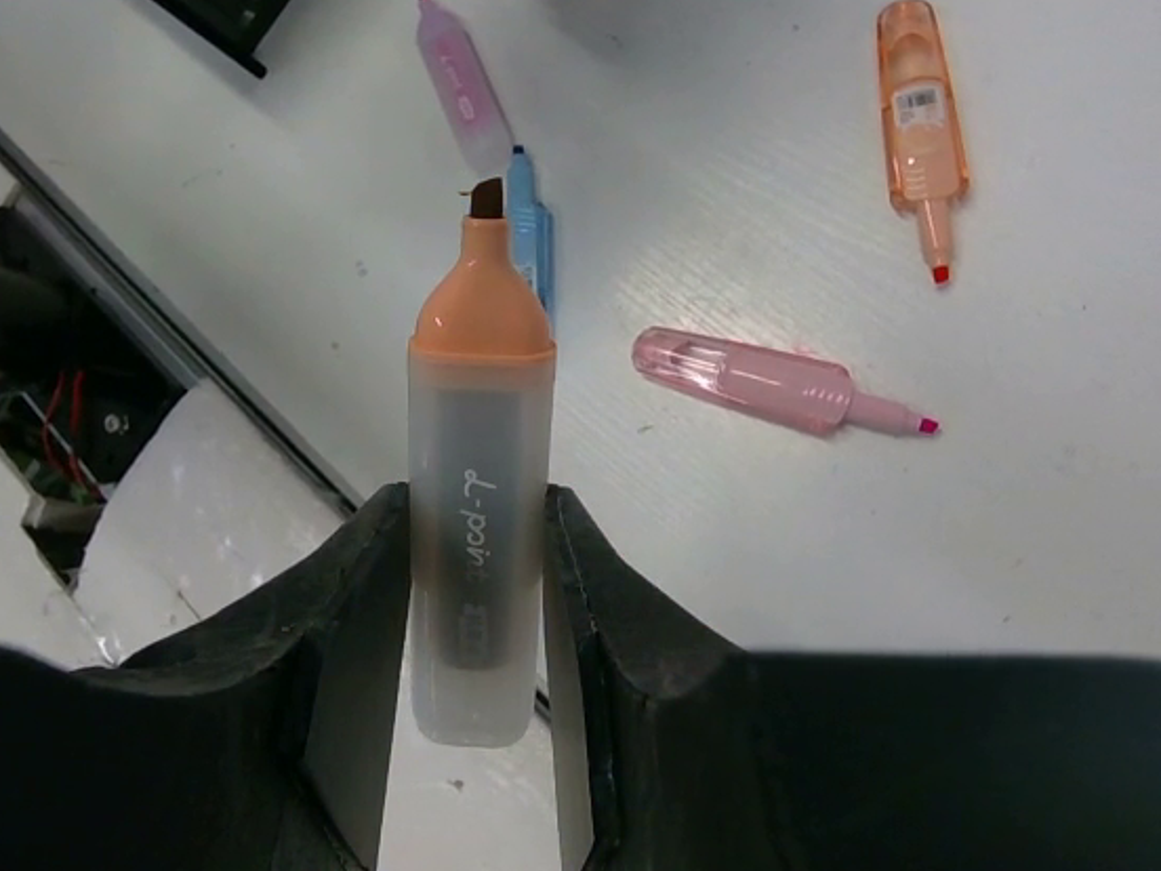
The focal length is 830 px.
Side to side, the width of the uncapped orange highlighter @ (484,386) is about 2 cm.
